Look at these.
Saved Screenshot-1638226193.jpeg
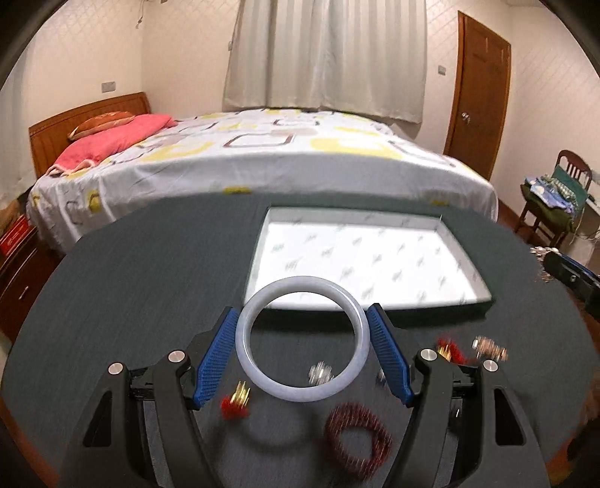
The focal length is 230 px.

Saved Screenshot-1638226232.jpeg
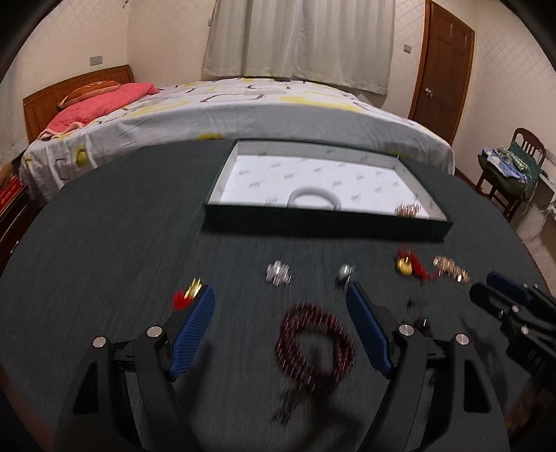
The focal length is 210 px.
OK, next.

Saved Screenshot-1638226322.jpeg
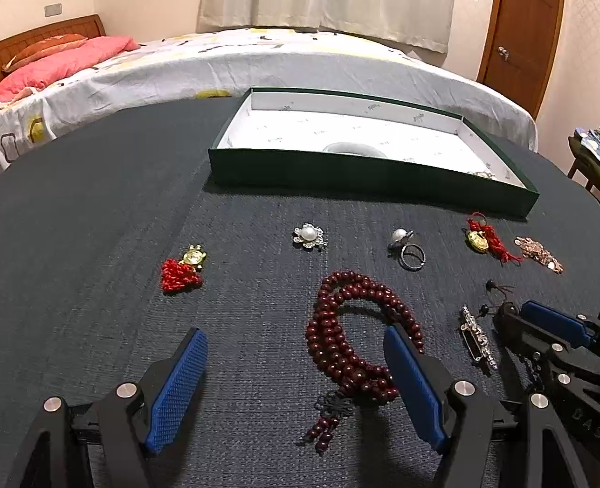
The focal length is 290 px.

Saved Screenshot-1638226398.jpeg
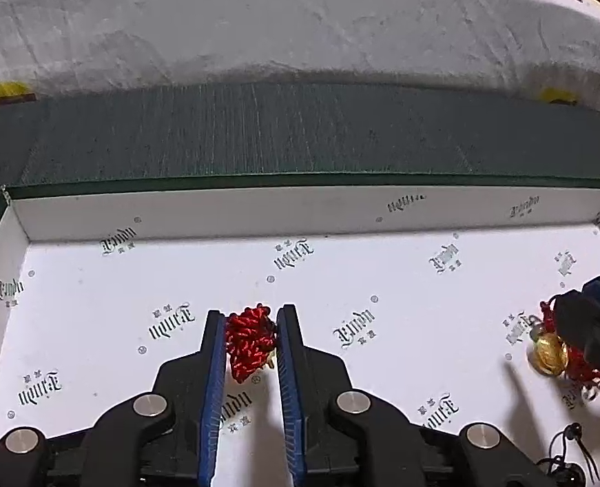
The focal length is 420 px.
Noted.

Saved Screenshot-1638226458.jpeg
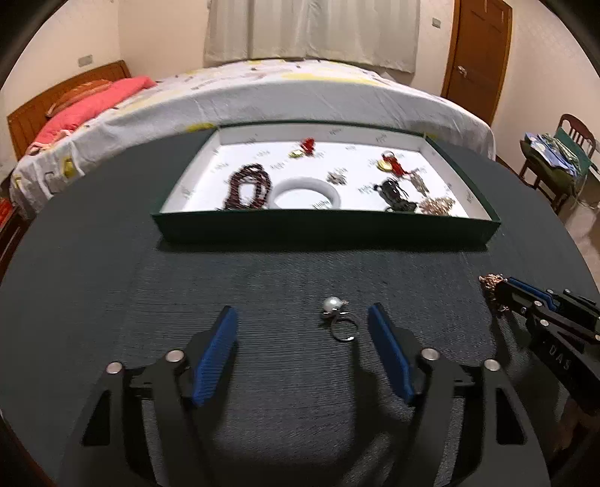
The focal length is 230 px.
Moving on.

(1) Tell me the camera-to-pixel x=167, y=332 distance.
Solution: 0.132 meters.
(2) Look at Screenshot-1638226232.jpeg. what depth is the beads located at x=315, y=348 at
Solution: 0.147 meters.
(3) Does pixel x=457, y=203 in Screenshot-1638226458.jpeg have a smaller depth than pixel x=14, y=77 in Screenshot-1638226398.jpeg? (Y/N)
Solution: Y.
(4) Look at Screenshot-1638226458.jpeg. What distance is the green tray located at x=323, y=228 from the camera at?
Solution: 0.173 meters.
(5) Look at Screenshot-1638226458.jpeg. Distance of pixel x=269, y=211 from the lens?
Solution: 0.157 meters.
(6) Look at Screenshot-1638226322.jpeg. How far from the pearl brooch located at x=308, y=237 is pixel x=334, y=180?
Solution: 0.065 meters.
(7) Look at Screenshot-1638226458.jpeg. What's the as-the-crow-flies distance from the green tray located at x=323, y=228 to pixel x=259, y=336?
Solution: 0.090 meters.
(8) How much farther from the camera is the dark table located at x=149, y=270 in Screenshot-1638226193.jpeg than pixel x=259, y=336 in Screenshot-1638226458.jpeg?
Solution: 0.161 meters.
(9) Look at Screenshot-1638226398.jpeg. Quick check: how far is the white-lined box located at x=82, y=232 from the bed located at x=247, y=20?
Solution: 0.222 meters.
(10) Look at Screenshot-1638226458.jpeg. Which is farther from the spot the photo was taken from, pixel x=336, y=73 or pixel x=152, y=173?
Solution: Pixel x=336, y=73.
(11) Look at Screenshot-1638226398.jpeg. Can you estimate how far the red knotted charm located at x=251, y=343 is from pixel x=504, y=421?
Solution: 0.109 meters.
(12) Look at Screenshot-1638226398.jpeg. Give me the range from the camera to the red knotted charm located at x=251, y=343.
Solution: 0.117 meters.
